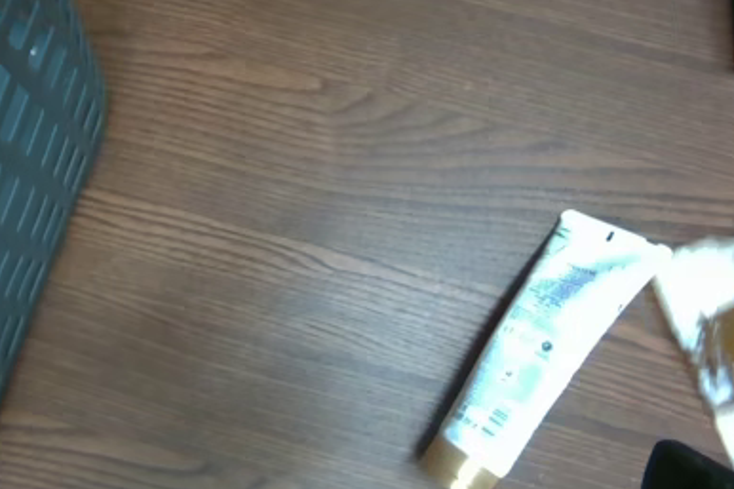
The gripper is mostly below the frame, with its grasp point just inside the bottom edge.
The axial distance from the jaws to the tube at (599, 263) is 29.6 cm.
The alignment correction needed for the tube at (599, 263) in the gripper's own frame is 19.4 cm to the right and 11.2 cm down.
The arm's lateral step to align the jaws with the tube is 19.4 cm to the right.
